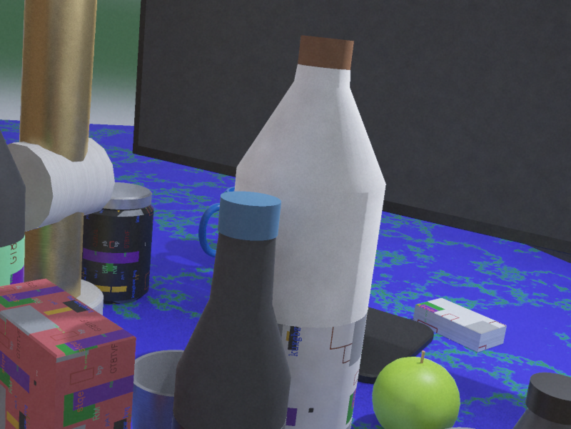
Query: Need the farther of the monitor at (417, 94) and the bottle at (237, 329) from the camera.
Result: the monitor
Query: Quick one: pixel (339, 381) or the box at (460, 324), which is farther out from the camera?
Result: the box at (460, 324)
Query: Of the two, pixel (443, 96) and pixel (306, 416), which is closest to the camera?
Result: pixel (306, 416)
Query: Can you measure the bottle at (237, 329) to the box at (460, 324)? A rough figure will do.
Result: 20 in
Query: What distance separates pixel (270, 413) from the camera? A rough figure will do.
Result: 14 in
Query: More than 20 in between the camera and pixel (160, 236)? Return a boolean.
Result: true
